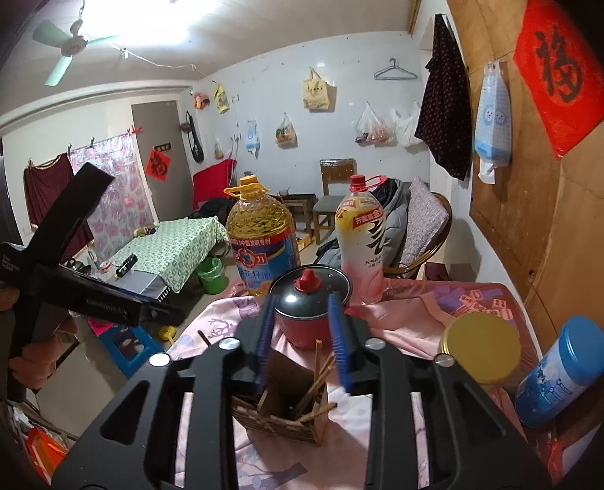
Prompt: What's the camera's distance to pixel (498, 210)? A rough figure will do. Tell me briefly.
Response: It's roughly 0.6 m from the lens.

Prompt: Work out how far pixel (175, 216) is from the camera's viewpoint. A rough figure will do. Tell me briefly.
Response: Roughly 2.7 m.

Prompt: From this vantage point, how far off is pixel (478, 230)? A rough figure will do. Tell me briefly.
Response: It's 0.8 m away.

